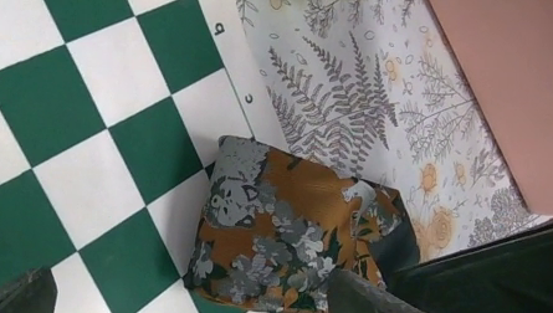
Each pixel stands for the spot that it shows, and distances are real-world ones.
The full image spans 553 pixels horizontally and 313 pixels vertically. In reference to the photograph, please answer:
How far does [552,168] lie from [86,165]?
382mm

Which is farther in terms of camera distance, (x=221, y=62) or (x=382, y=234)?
(x=382, y=234)

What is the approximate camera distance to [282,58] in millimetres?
299

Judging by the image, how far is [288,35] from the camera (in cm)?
30.4

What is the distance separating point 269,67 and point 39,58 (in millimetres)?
127

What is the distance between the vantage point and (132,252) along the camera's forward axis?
0.716 ft

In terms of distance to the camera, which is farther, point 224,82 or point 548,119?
point 548,119

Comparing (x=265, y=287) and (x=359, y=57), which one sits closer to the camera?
(x=265, y=287)

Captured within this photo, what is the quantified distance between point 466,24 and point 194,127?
241 millimetres

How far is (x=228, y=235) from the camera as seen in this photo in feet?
0.70

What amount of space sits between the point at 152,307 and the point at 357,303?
125 millimetres

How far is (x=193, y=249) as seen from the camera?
241mm

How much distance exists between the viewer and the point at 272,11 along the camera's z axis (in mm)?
298

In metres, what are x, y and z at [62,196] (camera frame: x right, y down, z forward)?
(-0.083, 0.015, 0.199)

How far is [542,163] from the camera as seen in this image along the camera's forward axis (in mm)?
457

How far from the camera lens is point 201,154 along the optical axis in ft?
0.82

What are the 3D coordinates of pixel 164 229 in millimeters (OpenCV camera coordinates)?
(-50, 32, 231)

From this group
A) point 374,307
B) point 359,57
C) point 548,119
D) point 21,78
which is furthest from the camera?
point 548,119

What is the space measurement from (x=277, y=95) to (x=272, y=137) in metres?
0.02

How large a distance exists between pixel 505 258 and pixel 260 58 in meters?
0.15

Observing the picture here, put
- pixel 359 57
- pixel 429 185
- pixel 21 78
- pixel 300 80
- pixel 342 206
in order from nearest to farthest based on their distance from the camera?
pixel 21 78, pixel 342 206, pixel 300 80, pixel 359 57, pixel 429 185

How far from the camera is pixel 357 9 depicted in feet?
1.15

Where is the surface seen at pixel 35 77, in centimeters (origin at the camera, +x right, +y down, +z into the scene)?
(-9.2, -3.1, 19.7)
